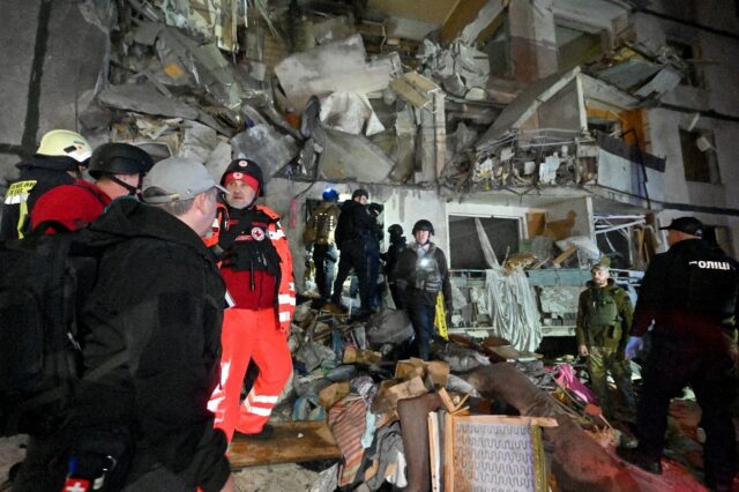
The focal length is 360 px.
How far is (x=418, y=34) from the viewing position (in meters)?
15.7

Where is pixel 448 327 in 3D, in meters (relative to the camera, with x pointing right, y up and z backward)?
(1.92, -1.97, -8.69)

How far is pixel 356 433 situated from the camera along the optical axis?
363 centimetres

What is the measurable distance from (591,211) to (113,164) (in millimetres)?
11080

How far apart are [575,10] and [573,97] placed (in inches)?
234

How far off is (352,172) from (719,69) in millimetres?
16803

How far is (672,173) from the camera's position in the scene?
506 inches

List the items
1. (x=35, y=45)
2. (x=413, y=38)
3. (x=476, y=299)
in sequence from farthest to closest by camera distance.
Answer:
(x=413, y=38)
(x=476, y=299)
(x=35, y=45)

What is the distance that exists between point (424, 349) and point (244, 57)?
33.5 ft

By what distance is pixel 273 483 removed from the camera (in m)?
2.55

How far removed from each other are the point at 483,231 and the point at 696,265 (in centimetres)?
754

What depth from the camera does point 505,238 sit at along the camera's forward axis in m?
11.5

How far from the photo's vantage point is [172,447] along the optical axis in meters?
1.11

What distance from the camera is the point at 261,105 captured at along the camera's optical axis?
8.28m

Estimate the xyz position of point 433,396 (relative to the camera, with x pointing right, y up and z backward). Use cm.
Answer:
(68, -160, -380)

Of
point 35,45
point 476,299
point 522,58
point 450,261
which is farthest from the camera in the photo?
point 522,58

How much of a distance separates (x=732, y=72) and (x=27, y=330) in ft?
75.1

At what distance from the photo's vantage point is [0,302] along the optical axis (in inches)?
42.8

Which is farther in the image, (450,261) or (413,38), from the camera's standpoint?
(413,38)

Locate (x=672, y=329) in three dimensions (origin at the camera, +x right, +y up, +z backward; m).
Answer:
(2.94, -0.81, -3.48)

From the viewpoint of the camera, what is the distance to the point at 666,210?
12023mm

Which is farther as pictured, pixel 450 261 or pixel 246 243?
pixel 450 261

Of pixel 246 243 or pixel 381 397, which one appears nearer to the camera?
pixel 246 243
